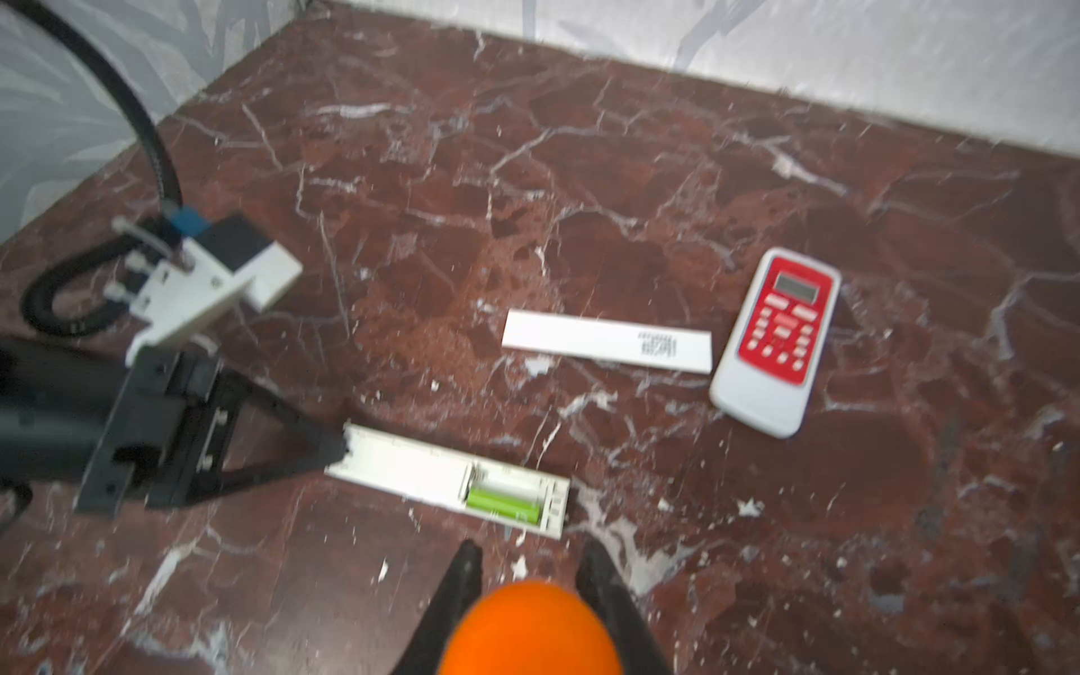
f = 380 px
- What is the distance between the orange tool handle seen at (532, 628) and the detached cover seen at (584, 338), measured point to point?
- 23.0cm
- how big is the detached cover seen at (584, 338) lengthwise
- 15.2cm
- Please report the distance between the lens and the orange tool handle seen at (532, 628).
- 6.4cm
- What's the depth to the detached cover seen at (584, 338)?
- 28.5cm
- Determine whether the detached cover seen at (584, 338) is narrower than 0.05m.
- yes
